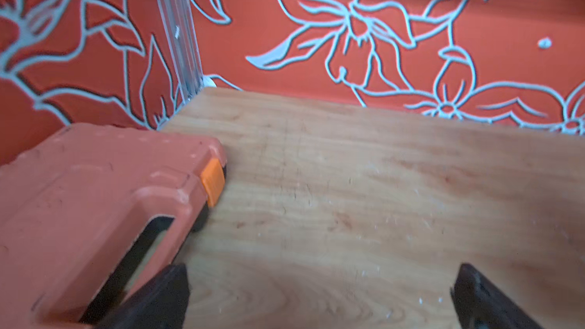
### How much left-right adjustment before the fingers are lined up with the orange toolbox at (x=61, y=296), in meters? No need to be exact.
Left by 0.17 meters.

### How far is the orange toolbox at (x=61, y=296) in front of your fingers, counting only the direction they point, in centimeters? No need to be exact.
4 centimeters.

